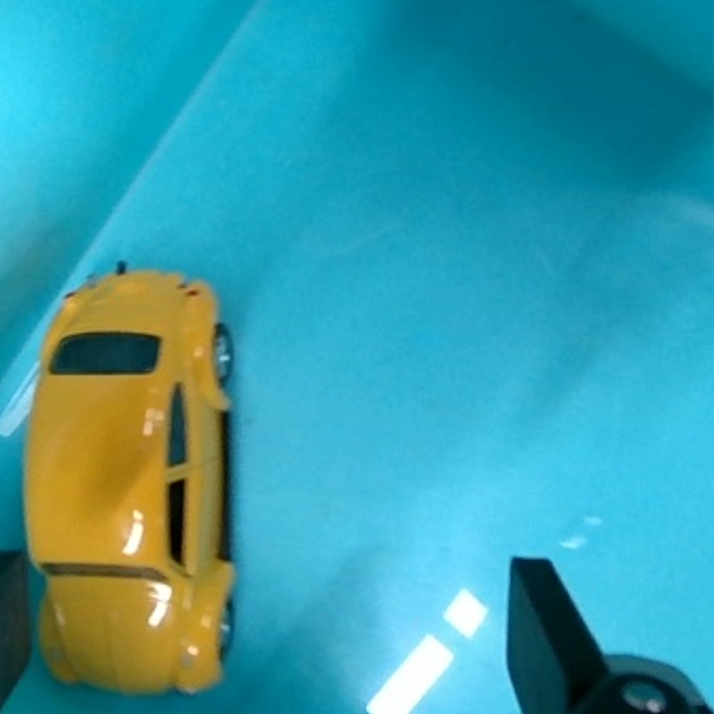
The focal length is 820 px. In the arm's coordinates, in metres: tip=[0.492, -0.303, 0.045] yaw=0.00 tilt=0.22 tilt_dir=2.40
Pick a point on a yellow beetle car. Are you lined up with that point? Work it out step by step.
Yellow beetle car: pixel (128, 458)
Where the gripper would land: (319, 509)
Offset right in the image ≈ -0.038 m
Offset up in the image ≈ 0.019 m
Image right, in the arm's axes = (cos(yaw), sin(yaw)) = (cos(0.00), sin(0.00)) = (1.000, 0.000)
Image up, in the arm's axes = (-sin(yaw), cos(yaw)) = (0.000, 1.000)
Move = offset right · image right + offset up · image up = -0.038 · (1.000, 0.000) + 0.019 · (0.000, 1.000) = (-0.038, 0.019) m
New position = tip + move = (0.492, -0.303) + (-0.038, 0.019) = (0.454, -0.284) m
Length of the move = √((-0.038)² + 0.019²) = 0.042 m
Lined up (within 0.02 m)? 0.042 ≥ 0.02, so no
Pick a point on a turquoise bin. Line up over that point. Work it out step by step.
Turquoise bin: pixel (558, 102)
Where the gripper would land: (319, 509)
Offset right in the image ≈ 0.063 m
Offset up in the image ≈ 0.104 m
Image right, in the arm's axes = (cos(yaw), sin(yaw)) = (cos(0.00), sin(0.00)) = (1.000, 0.000)
Image up, in the arm's axes = (-sin(yaw), cos(yaw)) = (0.000, 1.000)
Move = offset right · image right + offset up · image up = 0.063 · (1.000, 0.000) + 0.104 · (0.000, 1.000) = (0.063, 0.104) m
New position = tip + move = (0.492, -0.303) + (0.063, 0.104) = (0.555, -0.199) m
Length of the move = √(0.063² + 0.104²) = 0.122 m
Lined up to begin with (within 0.02 m)? 0.122 ≥ 0.02, so no
